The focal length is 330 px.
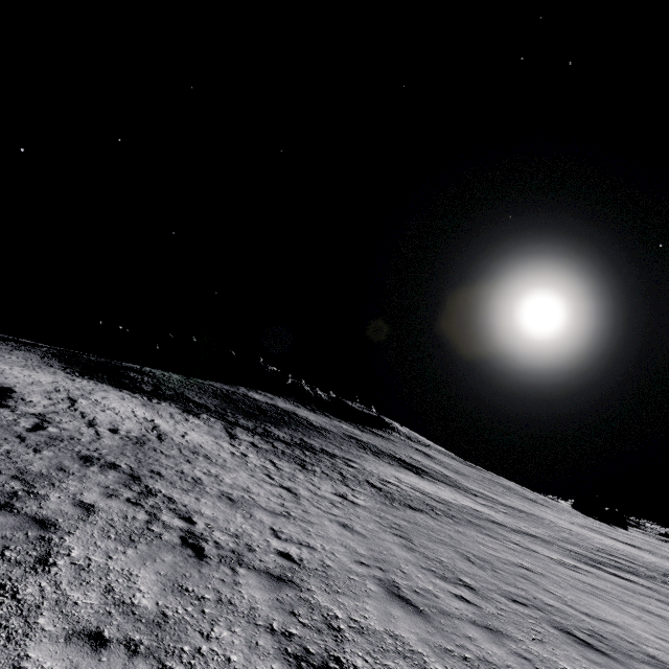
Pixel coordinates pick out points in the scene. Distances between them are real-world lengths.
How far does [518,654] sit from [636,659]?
140 inches

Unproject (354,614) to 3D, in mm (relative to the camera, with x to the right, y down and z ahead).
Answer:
(335, 4598, 5500)

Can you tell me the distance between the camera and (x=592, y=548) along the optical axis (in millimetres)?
24500

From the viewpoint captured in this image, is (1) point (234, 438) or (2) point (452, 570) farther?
(1) point (234, 438)

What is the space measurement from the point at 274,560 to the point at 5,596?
410cm

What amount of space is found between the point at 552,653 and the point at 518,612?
169 cm

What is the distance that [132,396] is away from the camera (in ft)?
87.8

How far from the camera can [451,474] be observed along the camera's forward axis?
46.3m

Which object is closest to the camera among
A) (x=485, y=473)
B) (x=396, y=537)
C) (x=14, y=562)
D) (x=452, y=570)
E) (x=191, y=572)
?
(x=14, y=562)

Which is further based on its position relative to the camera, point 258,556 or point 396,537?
point 396,537

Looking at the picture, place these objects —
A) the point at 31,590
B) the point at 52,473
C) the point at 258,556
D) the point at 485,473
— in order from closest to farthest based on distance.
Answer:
the point at 31,590, the point at 258,556, the point at 52,473, the point at 485,473

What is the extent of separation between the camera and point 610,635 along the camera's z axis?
7.88 m

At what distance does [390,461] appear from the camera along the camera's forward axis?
123 ft

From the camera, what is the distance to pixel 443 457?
68.4 meters

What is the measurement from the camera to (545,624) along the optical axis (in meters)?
7.36

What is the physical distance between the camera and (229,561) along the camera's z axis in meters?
6.06

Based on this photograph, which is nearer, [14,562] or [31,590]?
[31,590]

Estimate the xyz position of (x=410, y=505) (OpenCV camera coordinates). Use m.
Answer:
(4.13, 9.32, 18.25)

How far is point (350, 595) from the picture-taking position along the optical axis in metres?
6.11

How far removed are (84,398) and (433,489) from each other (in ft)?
86.1

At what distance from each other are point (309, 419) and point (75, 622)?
4320 centimetres

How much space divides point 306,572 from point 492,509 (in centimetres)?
2822

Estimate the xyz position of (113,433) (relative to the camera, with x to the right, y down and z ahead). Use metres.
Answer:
(-9.74, 4.35, 14.73)
